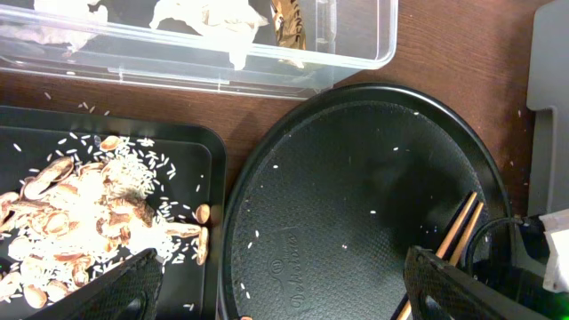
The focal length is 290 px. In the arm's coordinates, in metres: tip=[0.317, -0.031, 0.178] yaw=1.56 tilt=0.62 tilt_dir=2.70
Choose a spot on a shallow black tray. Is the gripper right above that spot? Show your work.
Shallow black tray: pixel (32, 128)
Going straight down, the gripper lands at: (229, 216)
Offset right in the picture ≈ -0.163 m
Offset up in the picture ≈ 0.072 m
Picture right, in the arm's axes = (cos(yaw), sin(yaw)) = (cos(1.56), sin(1.56)) = (0.011, 1.000)
Picture up, in the arm's axes = (-sin(yaw), cos(yaw)) = (-1.000, 0.011)
Move = offset right × picture right + offset up × picture up = -0.163 × (0.011, 1.000) + 0.072 × (-1.000, 0.011) = (-0.074, -0.162) m
Target = tip + move = (0.317, -0.031) + (-0.074, -0.162) = (0.243, -0.193) m
Distance to move = √((-0.074)² + (-0.162)²) = 0.178 m
Lined up (within 0.02 m)? 0.178 ≥ 0.02, so no
